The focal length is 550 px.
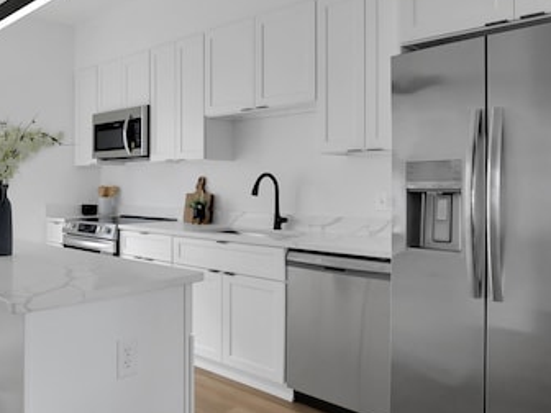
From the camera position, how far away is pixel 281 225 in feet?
12.6

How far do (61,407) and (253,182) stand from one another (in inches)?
105

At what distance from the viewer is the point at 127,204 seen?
16.7 ft

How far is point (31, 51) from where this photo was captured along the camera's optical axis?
15.6ft

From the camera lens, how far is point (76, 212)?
5.14 meters

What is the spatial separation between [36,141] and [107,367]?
3.60ft

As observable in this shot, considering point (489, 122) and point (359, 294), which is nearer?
point (489, 122)

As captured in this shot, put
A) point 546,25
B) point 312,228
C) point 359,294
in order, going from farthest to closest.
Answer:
point 312,228 > point 359,294 > point 546,25

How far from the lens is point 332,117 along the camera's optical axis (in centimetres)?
332

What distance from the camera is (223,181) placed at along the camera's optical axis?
426 cm

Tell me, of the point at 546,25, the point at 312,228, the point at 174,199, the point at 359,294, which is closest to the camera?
the point at 546,25

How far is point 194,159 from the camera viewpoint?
4047 millimetres

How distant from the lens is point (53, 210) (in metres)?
4.95

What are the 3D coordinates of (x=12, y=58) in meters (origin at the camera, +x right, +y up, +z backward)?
(-2.35, 1.33, -4.59)

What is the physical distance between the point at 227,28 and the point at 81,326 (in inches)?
107

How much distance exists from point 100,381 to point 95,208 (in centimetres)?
375

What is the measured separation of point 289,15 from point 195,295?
6.17 ft

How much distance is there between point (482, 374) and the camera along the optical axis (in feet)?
7.87

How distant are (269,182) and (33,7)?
85.6 inches

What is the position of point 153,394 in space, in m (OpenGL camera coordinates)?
(-0.42, -0.64, -1.84)

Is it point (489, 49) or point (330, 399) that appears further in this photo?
point (330, 399)

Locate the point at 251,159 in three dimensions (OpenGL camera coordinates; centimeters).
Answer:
(-19, 34, -408)
